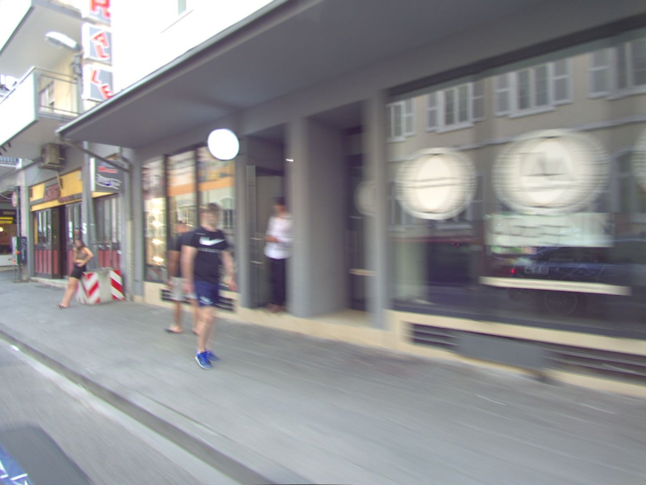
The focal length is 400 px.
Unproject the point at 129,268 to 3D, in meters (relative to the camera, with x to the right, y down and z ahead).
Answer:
(-4.56, 0.60, 9.29)

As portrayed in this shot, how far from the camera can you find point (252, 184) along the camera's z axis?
6.53 meters

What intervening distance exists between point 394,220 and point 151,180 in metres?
6.09

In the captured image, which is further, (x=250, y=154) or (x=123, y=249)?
(x=123, y=249)

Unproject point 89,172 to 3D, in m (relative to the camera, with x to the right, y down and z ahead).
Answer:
(-6.71, -1.95, 11.28)

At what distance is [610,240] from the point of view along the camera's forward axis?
370 cm

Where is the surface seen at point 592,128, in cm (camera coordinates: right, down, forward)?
(586, -241, 900)

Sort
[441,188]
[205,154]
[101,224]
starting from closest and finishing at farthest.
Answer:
[441,188]
[205,154]
[101,224]

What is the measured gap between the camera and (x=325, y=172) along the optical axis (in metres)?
6.13

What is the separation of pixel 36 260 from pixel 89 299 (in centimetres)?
838

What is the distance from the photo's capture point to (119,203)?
10242 millimetres

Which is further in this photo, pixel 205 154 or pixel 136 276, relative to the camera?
pixel 136 276

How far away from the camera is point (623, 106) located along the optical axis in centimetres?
355

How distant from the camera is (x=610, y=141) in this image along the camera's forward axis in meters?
8.97

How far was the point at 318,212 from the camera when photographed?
599cm

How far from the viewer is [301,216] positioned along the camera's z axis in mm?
5824

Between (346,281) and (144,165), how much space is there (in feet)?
18.1

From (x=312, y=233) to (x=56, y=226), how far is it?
12.2m

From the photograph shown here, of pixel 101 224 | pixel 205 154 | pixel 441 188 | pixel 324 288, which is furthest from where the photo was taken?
pixel 101 224

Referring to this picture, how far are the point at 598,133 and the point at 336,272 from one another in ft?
22.9

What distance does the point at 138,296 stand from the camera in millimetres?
9117

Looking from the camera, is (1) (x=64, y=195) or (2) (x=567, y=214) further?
(1) (x=64, y=195)

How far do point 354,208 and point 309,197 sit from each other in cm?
99
